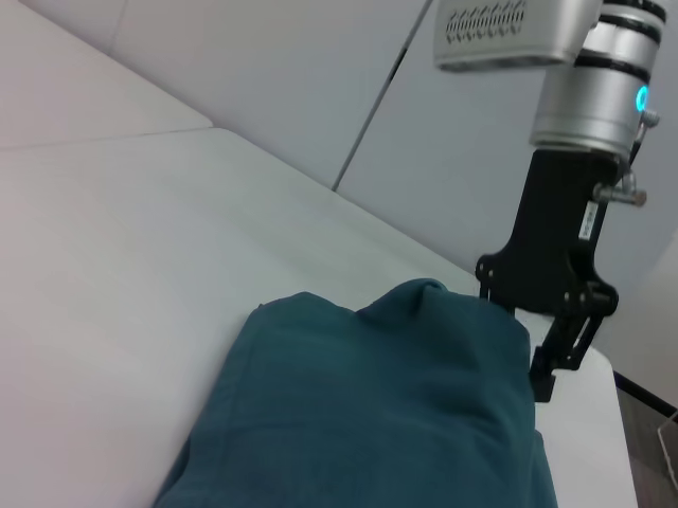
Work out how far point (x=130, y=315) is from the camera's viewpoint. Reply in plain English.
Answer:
Point (x=130, y=315) sits 42.0 cm from the camera.
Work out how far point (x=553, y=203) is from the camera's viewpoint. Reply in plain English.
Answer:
Point (x=553, y=203) sits 38.8 cm from the camera.
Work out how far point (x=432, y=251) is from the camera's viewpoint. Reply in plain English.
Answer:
Point (x=432, y=251) sits 83.7 cm from the camera.
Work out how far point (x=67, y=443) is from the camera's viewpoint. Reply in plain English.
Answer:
Point (x=67, y=443) sits 31.0 cm from the camera.
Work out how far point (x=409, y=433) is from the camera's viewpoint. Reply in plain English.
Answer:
Point (x=409, y=433) sits 33.0 cm from the camera.
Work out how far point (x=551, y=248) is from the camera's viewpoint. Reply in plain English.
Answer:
Point (x=551, y=248) sits 39.4 cm from the camera.
